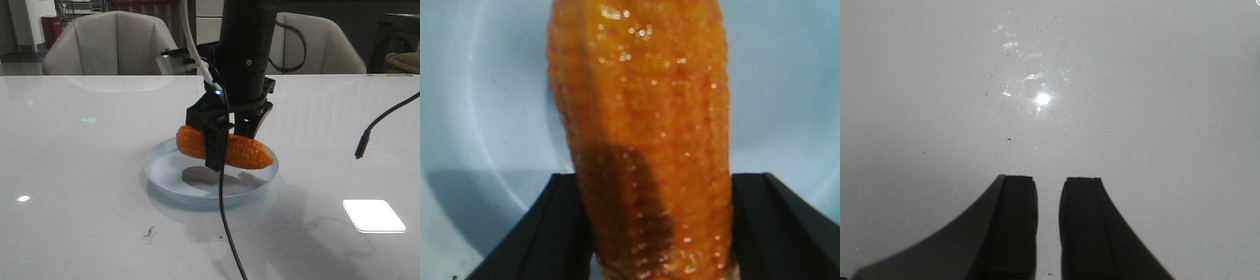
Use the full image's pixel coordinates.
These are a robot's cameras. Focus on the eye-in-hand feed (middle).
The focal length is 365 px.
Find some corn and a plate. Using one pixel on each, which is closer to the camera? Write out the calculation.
Corn: pixel (642, 82), depth: about 7.6 cm
Plate: pixel (807, 44), depth: about 13.9 cm
Depths: 7.6 < 13.9
Closer to the camera: corn
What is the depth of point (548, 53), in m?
0.082
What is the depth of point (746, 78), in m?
0.141
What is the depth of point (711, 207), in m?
0.091
